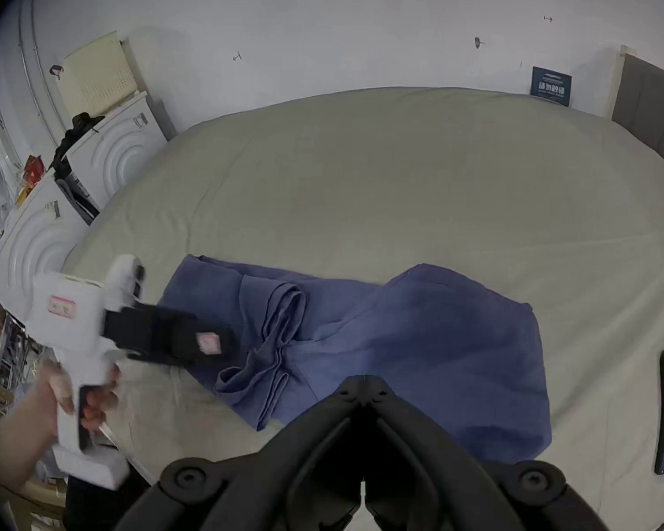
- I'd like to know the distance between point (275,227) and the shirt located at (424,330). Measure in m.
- 0.259 meters
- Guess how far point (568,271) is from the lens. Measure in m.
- 0.195 meters
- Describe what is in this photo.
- A crumpled blue piece of fabric lies on a table covered in a pale cloth, with a hand holding a white and black gripper device on the left and a black gripper at the bottom edge.
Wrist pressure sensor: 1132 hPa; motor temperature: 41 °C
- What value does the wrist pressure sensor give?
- 1132 hPa
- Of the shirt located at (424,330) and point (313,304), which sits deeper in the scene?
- point (313,304)
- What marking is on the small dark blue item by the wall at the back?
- White printed text
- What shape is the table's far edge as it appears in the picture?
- It looks like a curved arc.
